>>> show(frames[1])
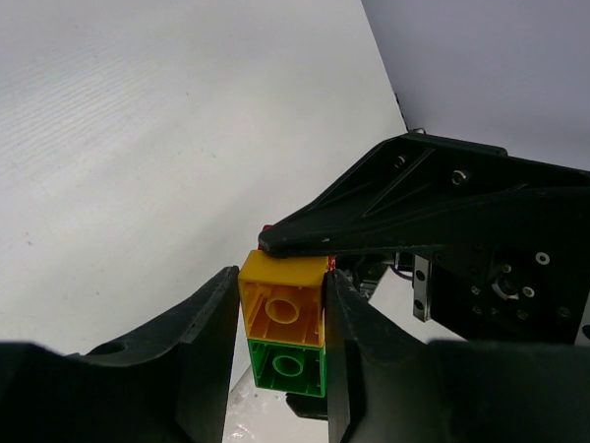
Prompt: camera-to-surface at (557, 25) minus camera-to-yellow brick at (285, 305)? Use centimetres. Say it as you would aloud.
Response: Forty-one centimetres.

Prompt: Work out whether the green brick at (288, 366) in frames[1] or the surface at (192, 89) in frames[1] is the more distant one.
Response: The surface at (192, 89) in frames[1].

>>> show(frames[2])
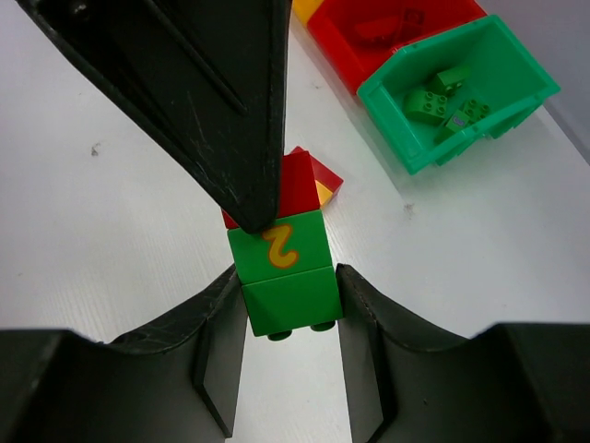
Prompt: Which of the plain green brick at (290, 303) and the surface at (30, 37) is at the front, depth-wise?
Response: The plain green brick at (290, 303).

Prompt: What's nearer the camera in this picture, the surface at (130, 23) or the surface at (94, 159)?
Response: The surface at (130, 23).

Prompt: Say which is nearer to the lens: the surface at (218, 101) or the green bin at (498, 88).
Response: The surface at (218, 101).

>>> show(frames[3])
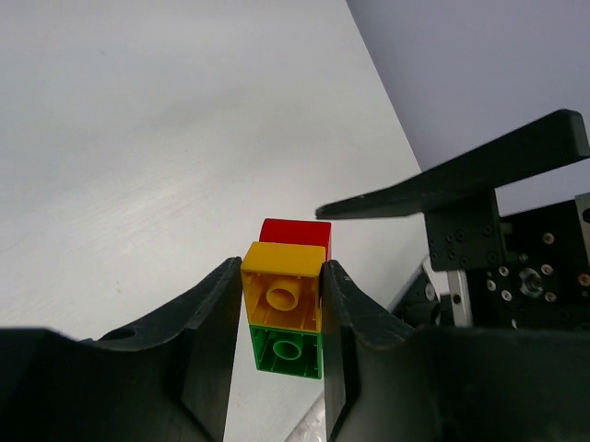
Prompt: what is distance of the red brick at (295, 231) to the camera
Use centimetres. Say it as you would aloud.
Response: Sixteen centimetres.

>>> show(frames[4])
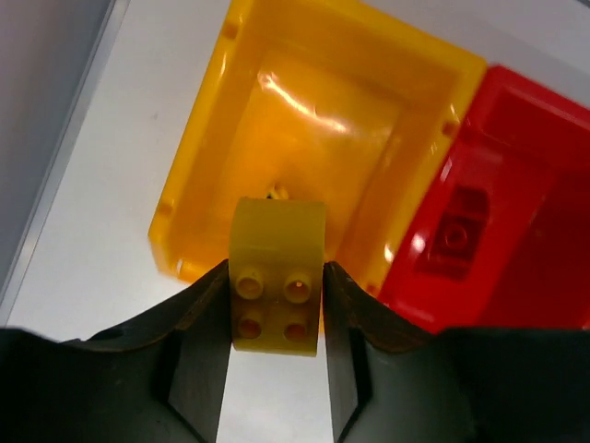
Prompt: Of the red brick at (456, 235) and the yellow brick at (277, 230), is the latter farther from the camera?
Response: No.

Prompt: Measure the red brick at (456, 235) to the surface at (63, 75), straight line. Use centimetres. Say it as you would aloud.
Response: Twenty-eight centimetres.

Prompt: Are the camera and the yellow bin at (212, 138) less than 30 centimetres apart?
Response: Yes.

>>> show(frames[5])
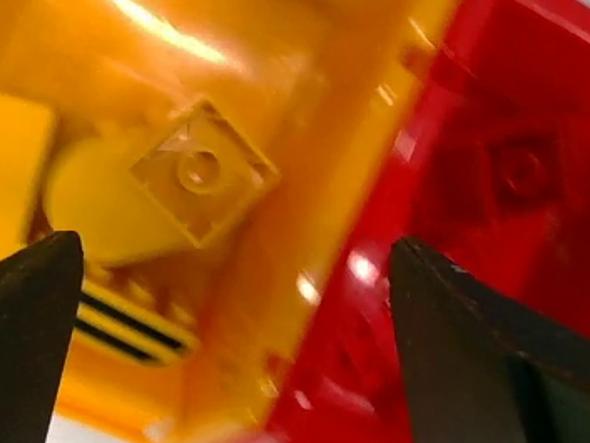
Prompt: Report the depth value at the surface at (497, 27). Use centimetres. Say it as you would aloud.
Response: Eighteen centimetres.

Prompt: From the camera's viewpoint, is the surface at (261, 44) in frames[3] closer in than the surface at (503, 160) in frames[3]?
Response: No.

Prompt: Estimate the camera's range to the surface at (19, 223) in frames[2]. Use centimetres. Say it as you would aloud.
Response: Thirty-six centimetres.

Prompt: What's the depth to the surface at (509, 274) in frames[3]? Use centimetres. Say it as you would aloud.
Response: Nineteen centimetres.

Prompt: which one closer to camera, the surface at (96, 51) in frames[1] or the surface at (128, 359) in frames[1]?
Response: The surface at (128, 359) in frames[1].

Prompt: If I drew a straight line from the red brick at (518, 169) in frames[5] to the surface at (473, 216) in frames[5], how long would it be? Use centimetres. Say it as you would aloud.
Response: Two centimetres.

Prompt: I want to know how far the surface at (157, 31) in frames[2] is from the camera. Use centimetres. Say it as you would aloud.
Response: Nine centimetres.

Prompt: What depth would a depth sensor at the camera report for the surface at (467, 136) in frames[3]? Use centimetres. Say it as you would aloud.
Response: Sixty-nine centimetres.

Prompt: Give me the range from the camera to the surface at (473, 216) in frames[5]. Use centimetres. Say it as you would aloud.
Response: Twenty-two centimetres.

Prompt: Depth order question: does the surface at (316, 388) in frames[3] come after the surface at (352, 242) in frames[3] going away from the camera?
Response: No.

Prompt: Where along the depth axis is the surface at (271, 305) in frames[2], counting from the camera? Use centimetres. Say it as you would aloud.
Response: Twelve centimetres.

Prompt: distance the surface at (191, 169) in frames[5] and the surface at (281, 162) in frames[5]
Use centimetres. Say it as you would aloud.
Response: Four centimetres.

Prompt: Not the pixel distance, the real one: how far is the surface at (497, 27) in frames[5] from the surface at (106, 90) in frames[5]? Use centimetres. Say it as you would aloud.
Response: Thirteen centimetres.

